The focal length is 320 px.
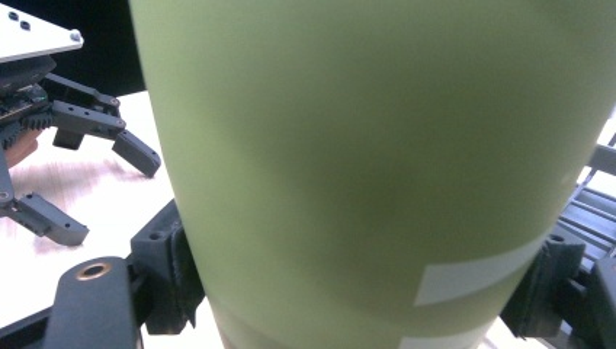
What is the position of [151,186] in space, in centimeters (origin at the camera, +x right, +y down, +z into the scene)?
(-13.0, 1.1, 26.3)

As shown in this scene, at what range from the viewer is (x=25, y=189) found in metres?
0.254

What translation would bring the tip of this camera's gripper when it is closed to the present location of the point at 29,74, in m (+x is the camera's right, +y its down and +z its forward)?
(-0.184, -0.069, 0.085)

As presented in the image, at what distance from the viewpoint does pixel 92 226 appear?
0.226 metres

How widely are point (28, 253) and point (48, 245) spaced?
1.1 cm

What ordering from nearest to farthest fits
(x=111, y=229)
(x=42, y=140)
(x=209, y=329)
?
1. (x=209, y=329)
2. (x=111, y=229)
3. (x=42, y=140)

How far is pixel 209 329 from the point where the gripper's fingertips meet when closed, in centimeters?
11.1

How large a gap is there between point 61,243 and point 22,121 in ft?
0.290

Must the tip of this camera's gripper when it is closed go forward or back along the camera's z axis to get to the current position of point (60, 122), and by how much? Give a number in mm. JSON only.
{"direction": "forward", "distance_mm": 119}

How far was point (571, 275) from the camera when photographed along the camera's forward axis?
0.067 metres

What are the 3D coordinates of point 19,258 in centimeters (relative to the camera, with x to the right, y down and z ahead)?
(-18.4, 5.4, 20.1)

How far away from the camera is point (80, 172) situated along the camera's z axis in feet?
0.908

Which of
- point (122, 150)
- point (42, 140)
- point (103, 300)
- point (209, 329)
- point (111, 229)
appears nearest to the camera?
point (103, 300)

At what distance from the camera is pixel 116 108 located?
0.262 m

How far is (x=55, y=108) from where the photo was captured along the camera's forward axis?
22.4 cm

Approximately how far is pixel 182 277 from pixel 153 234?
0.038 feet

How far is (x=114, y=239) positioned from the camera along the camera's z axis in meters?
0.216

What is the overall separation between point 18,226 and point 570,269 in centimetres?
30.4

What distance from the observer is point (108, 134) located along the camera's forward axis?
0.254 meters

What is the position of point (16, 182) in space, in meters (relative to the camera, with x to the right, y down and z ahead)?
(-0.243, 0.007, 0.262)

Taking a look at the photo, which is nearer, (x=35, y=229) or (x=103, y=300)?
(x=103, y=300)

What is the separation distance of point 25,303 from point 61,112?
12.8 cm

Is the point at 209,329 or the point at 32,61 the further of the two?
the point at 32,61

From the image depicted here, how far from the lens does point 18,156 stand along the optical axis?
9.14 inches

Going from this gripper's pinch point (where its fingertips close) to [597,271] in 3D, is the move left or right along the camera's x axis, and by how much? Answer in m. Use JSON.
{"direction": "right", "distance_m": 0.048}

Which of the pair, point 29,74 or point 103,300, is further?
point 29,74
